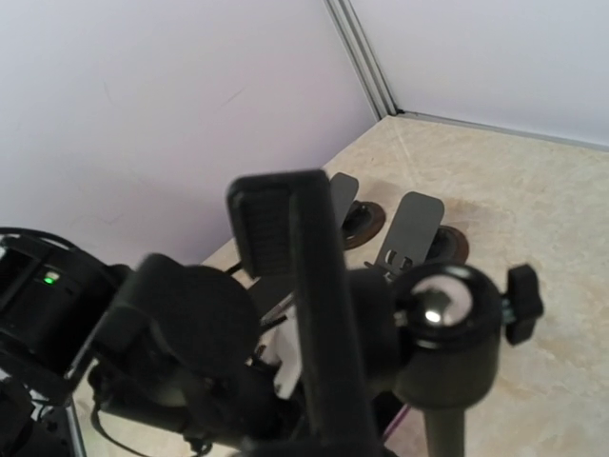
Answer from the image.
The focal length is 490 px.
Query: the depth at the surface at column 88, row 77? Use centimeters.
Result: 64.8
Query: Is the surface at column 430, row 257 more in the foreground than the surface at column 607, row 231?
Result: nope
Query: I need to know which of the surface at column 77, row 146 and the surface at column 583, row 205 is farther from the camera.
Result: surface at column 77, row 146
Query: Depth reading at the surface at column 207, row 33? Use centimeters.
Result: 71.7
